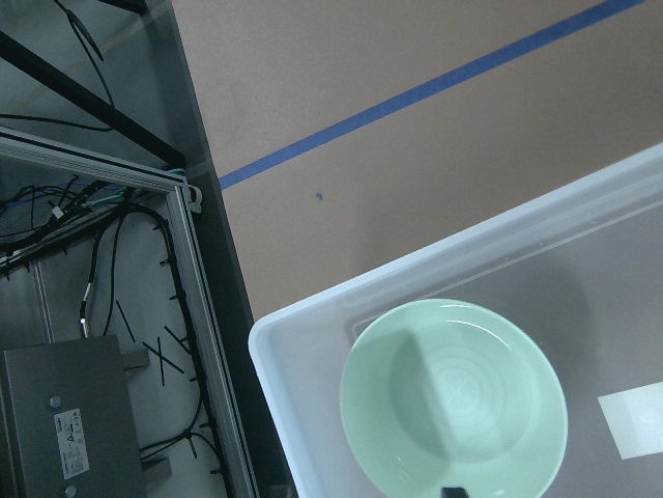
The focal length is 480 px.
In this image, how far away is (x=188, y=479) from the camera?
1.221m

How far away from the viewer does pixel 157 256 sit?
1300mm

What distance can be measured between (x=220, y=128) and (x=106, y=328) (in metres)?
1.167

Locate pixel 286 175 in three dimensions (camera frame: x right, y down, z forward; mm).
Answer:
(-33, -56, 354)

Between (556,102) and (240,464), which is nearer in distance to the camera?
(556,102)

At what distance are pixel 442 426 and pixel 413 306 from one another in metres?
0.078

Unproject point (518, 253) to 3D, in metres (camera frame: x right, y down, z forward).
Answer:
(0.111, 0.001, 0.288)

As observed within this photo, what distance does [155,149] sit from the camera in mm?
1362

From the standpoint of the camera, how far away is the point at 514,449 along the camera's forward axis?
0.892ft

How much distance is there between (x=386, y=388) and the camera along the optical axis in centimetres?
30.0

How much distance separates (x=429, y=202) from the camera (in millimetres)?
312

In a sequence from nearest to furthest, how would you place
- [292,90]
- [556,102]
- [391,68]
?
[556,102] < [391,68] < [292,90]

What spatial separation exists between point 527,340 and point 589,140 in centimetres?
12.1

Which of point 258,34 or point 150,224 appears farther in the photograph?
point 150,224

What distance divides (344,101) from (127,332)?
119.0 cm

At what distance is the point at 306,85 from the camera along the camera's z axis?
35.0 centimetres

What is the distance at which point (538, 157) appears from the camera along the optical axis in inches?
11.31

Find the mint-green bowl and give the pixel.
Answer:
(453,398)
